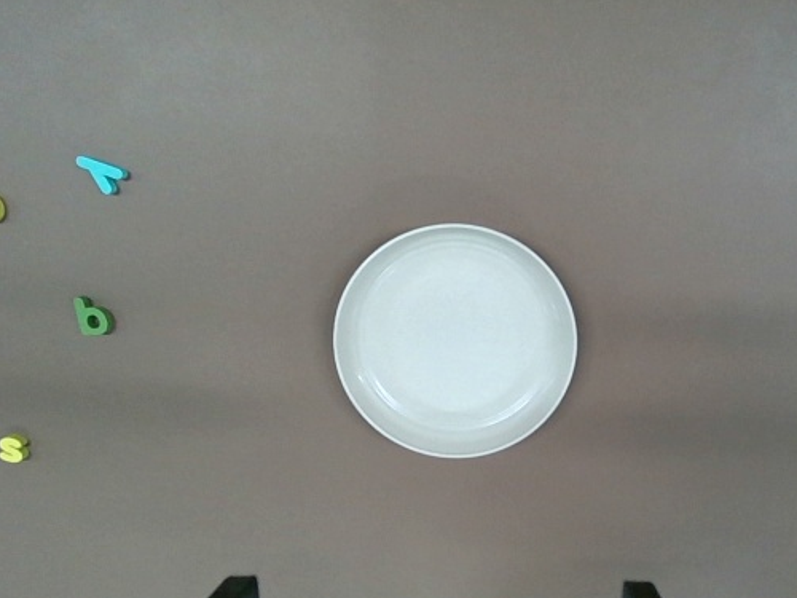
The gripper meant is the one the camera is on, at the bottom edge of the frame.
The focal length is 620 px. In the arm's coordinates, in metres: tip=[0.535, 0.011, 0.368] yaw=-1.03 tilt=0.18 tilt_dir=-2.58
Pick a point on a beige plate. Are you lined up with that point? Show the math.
Beige plate: at (455, 340)
Spot straight below the gripper: (467, 314)
Error right in the image ≈ -0.011 m
Error up in the image ≈ -0.022 m
Image right, in the arm's axes = (cos(yaw), sin(yaw)) = (cos(-1.03), sin(-1.03)) = (0.515, -0.857)
Image up, in the arm's axes = (-sin(yaw), cos(yaw)) = (0.857, 0.515)
Move = error right × image right + error up × image up = -0.011 × (0.515, -0.857) + (-0.022) × (0.857, 0.515) = (-0.025, -0.002) m
Target = tip + move = (0.535, 0.011) + (-0.025, -0.002) = (0.510, 0.009) m
Length of the move = √((-0.025)² + (-0.002)²) = 0.025 m
Lined up (within 0.02 m)? 0.025 ≥ 0.02, so no
